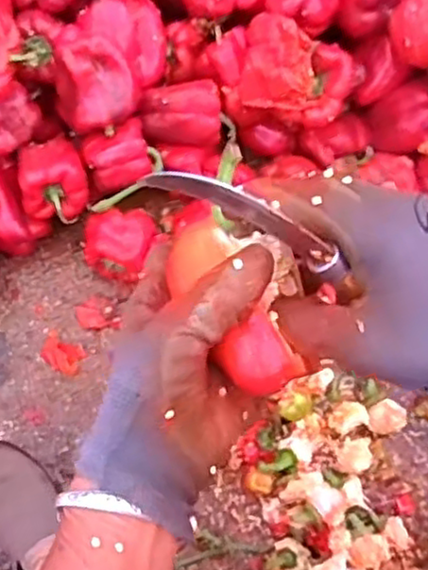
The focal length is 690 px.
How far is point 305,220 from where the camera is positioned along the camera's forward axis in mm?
310

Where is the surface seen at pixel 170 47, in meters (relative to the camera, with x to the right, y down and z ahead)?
(-0.054, -0.289, 0.863)

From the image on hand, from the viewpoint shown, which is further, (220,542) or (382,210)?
(220,542)

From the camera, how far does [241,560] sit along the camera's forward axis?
76.9cm

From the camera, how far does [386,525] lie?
77.0 centimetres

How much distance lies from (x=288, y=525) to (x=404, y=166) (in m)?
0.438

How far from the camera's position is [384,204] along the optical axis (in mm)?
302

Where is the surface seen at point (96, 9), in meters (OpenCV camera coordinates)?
(-0.134, -0.312, 0.799)

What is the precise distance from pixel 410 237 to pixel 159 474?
0.149m

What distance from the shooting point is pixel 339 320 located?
0.311 metres

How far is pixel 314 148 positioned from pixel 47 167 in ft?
1.088

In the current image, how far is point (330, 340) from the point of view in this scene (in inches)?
12.33

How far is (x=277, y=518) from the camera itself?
0.781 m

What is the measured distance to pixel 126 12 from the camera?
0.810 metres

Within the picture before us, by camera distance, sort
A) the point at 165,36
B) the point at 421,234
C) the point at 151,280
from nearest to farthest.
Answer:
the point at 421,234 → the point at 151,280 → the point at 165,36

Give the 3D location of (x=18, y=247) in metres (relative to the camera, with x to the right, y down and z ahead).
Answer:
(-0.240, -0.046, 0.837)

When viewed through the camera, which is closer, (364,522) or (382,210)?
(382,210)

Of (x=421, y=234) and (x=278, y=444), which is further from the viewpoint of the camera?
(x=278, y=444)

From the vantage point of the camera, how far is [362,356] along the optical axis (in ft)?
1.013

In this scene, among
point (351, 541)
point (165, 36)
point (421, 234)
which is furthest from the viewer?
point (165, 36)

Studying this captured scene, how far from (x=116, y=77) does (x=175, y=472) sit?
1.846ft

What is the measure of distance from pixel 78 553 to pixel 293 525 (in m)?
0.521

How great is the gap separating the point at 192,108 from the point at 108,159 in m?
0.116
